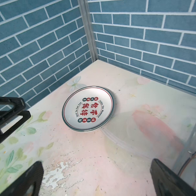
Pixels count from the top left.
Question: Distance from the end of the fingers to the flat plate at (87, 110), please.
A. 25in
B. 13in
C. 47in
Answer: B

